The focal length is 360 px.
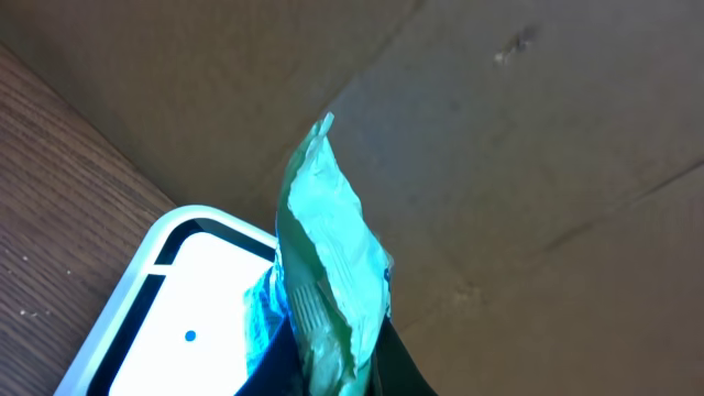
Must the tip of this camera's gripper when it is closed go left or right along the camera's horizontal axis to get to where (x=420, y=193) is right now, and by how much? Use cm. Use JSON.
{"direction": "right", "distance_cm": 4.3}

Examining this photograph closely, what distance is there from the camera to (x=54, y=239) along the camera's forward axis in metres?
0.195

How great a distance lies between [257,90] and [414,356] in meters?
0.220

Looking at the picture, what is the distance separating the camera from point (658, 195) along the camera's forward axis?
172mm

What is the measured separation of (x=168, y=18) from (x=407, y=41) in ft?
0.486

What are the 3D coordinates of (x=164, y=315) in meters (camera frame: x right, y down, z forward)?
(-0.072, 0.046, 0.137)

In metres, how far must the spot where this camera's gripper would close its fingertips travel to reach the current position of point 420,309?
0.168

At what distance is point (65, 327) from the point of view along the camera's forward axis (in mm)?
175

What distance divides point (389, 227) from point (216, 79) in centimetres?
14.4

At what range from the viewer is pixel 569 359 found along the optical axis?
0.746 ft

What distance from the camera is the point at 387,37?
18.1cm

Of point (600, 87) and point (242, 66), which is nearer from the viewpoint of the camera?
point (600, 87)

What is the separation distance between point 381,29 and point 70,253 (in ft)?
0.679

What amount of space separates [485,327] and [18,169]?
0.994ft

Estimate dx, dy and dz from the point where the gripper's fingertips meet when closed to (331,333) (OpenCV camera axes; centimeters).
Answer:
(-0.3, -0.9, -2.8)

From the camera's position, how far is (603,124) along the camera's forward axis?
16.7 cm

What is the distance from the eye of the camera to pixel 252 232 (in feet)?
0.551

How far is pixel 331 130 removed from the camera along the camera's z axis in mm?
213

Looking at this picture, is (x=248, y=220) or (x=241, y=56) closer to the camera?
(x=241, y=56)

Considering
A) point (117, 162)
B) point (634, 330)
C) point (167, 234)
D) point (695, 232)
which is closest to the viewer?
point (167, 234)

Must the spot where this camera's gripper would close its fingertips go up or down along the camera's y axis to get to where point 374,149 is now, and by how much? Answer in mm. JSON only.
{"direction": "up", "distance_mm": 62}

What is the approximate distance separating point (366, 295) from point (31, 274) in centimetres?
19.6

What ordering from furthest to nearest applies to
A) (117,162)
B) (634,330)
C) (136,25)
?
(117,162), (136,25), (634,330)

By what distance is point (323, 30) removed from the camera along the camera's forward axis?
0.623 feet

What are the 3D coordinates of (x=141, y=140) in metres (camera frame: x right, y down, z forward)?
(-0.153, -0.041, 0.262)

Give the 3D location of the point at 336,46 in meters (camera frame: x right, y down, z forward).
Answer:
(-0.007, -0.080, 0.191)

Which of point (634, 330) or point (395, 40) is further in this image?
point (634, 330)
